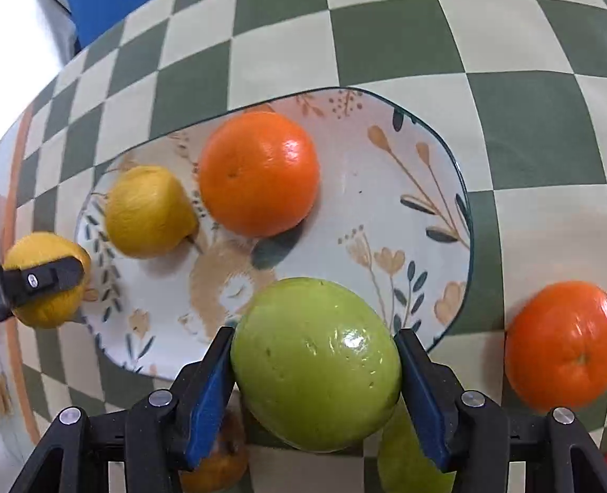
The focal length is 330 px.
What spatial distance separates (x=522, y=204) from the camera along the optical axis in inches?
5.60

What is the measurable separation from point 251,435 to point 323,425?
0.128m

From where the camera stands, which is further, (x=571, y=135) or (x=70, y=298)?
(x=70, y=298)

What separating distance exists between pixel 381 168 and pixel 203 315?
0.442ft

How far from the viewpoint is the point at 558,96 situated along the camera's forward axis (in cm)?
13.4

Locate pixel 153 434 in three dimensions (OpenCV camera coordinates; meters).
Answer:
(-0.036, 0.044, 0.062)

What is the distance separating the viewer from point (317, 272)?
6.67 inches

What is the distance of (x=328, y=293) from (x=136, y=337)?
6.81 inches

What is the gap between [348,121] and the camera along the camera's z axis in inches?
6.21

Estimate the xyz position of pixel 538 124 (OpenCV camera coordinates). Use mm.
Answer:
(132, -70, 139)

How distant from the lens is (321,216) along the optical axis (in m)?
0.171

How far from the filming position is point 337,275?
0.165m

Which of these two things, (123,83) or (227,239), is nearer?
(227,239)

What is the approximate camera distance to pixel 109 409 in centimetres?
23.4

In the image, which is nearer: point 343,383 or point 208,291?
point 343,383

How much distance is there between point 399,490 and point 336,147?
6.81 inches

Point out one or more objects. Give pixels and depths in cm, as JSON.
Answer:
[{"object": "orange", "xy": [260, 172], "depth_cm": 13.3}, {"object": "green apple", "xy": [315, 362], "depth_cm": 8.6}, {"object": "yellow citrus", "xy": [149, 212], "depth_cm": 15.6}, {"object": "checkered cloth", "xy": [556, 114], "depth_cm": 13.5}]

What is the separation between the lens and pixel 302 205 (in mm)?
146
